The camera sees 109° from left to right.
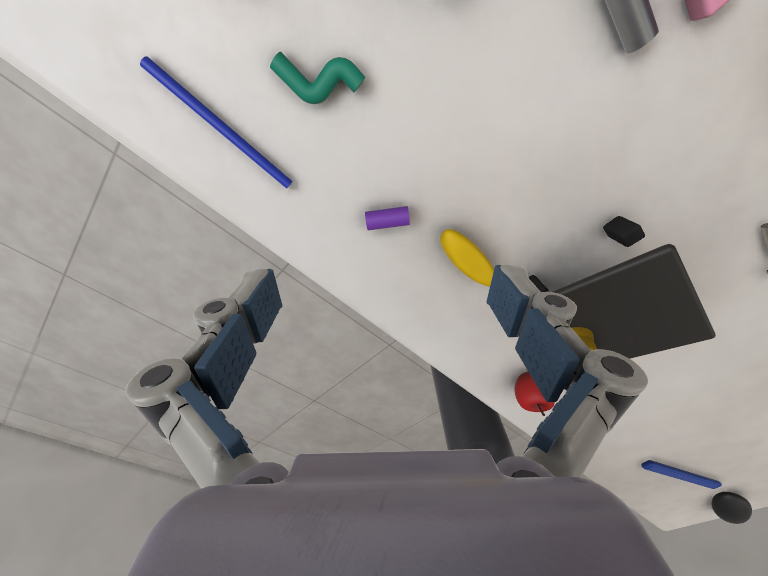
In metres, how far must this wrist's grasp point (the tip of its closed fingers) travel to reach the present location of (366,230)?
0.122

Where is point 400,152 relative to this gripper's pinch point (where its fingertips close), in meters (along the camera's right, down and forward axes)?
(0.013, -0.104, 0.075)

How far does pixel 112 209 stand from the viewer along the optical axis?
0.947 m

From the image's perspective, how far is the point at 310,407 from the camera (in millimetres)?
1597

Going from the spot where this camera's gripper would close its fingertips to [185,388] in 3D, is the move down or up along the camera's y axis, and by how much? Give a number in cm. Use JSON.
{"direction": "down", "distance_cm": 2.9}

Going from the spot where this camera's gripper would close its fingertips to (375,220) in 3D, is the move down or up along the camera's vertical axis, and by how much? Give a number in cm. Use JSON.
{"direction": "up", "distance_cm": 5.4}

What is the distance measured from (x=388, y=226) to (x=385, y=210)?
0.043ft

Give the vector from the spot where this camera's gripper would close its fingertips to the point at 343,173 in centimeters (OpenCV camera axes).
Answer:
(-3.3, -9.0, 8.3)

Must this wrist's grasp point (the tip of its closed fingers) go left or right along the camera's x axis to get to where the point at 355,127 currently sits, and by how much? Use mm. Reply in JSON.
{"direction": "left", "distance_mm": 21}

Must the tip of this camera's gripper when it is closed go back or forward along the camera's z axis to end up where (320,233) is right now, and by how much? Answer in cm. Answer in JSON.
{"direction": "forward", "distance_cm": 11.0}

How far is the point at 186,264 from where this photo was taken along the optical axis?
1.069 meters

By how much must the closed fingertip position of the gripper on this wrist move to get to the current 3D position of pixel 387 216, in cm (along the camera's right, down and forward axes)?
(0.3, -5.7, 8.8)

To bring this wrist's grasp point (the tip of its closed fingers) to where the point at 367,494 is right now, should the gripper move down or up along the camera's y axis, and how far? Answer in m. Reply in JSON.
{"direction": "down", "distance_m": 0.034}

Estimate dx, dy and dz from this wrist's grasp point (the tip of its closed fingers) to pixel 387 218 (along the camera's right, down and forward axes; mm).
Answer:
(3, -56, 88)

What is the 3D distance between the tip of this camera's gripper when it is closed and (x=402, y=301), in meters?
0.157

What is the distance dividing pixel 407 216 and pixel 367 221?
33 millimetres

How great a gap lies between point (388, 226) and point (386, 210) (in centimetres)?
1.3

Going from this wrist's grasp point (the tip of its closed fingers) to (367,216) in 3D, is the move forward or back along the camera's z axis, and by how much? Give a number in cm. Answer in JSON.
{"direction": "forward", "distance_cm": 8.9}

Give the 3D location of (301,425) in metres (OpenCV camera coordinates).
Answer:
(-0.505, 0.842, 1.697)

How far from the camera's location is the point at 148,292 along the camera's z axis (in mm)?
1136
